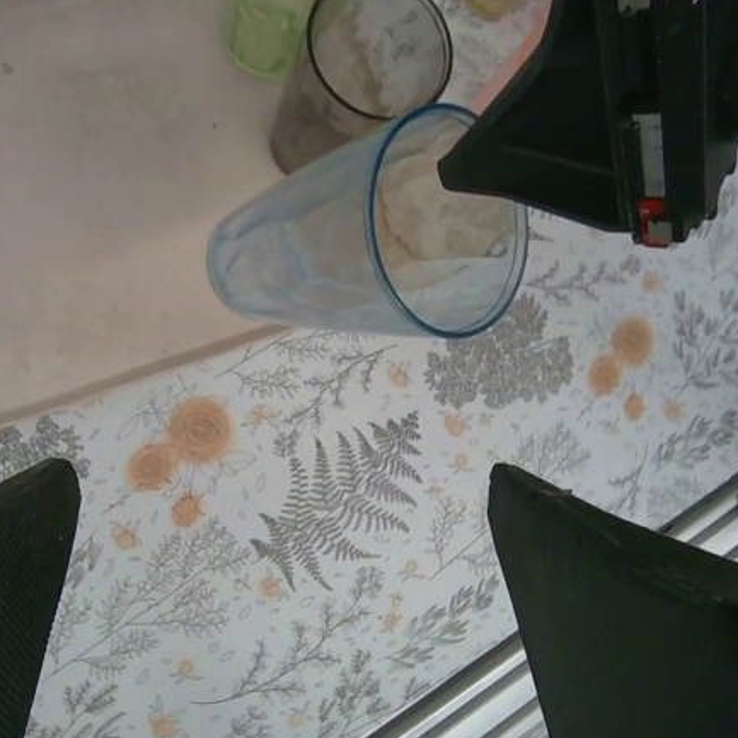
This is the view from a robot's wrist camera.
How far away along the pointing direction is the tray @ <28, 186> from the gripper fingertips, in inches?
Around 12.0 in

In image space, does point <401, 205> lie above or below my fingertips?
Above

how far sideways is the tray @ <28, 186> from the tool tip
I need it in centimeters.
16.9 cm left

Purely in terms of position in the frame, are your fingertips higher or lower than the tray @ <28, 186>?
Lower

